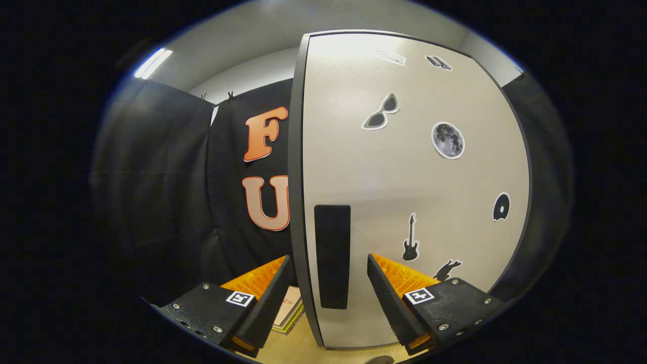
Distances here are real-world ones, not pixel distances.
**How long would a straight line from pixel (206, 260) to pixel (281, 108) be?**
41.5 inches.

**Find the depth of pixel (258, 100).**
30.2 inches.

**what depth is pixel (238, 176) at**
31.6 inches.

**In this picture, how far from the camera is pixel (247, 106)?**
30.8 inches.

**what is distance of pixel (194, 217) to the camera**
27.2 inches.

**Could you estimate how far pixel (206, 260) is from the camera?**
26.7 inches.

